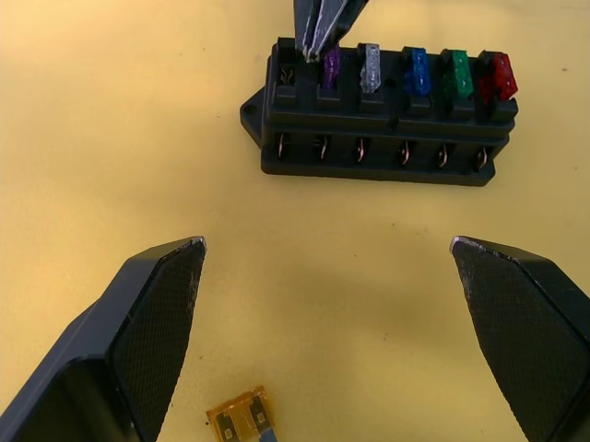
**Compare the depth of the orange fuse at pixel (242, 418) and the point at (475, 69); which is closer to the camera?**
The orange fuse at pixel (242, 418).

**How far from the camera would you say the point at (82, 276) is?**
125 millimetres.

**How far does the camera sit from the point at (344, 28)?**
121 millimetres.

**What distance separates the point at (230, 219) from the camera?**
137 millimetres.

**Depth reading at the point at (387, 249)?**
134 millimetres.

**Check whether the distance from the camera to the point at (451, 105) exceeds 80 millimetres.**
Yes.

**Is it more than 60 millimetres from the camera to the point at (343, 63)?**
Yes.

